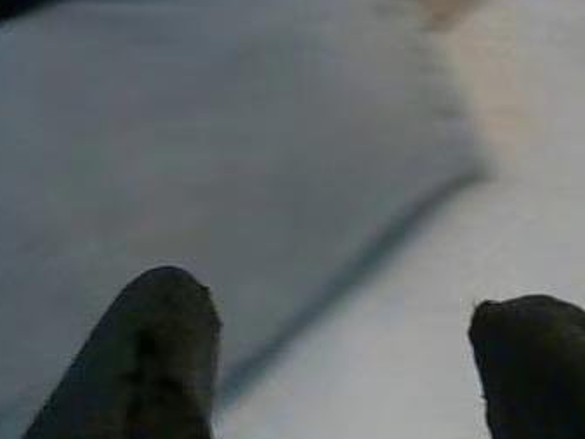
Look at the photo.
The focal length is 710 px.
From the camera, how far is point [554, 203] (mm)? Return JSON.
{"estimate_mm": 460}

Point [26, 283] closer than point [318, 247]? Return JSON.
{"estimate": true}

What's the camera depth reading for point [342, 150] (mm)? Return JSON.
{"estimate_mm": 384}

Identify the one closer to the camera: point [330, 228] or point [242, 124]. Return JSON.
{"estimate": "point [242, 124]"}

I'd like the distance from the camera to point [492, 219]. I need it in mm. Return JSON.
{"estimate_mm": 451}

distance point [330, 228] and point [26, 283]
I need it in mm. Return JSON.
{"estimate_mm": 175}

